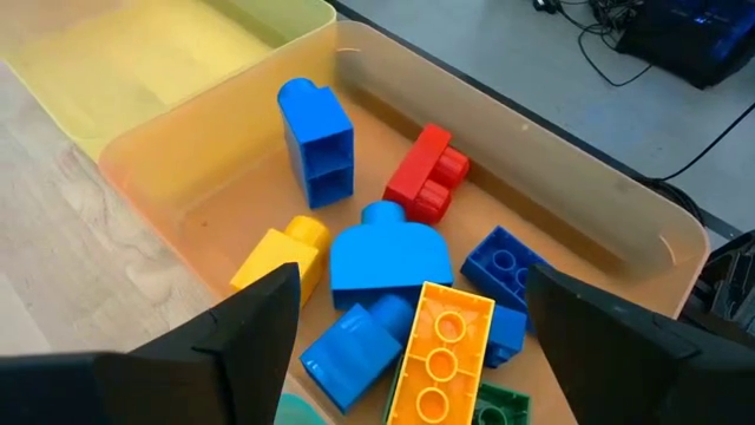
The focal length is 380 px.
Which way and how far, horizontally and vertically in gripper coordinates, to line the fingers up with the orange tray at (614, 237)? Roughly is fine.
right by 13 cm / down by 4 cm
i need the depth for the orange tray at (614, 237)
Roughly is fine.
22 cm
